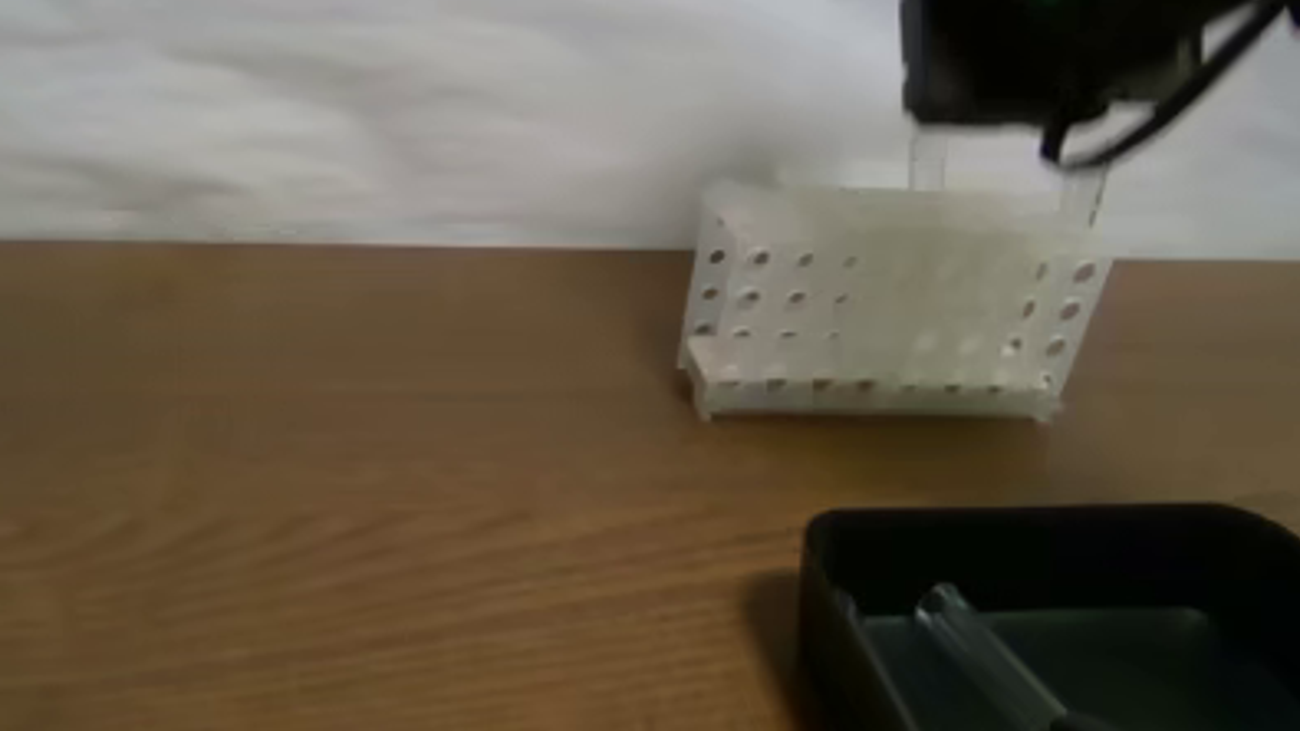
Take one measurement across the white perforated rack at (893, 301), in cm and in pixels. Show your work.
Real size ≈ 19.4 cm
Edge pixels: (692, 276), (1104, 276)
Apparent size = 1104 - 692 = 412 px
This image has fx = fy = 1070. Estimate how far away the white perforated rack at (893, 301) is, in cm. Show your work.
Depth = focal length · real size / apparent size = 1070 · 19.4 / 412 = 50.4 cm
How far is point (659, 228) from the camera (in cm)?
65.9
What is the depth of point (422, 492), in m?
0.426
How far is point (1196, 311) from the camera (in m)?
0.650
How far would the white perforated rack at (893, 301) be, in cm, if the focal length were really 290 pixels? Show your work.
Depth = focal length · real size / apparent size = 290 · 19.4 / 412 = 13.7 cm
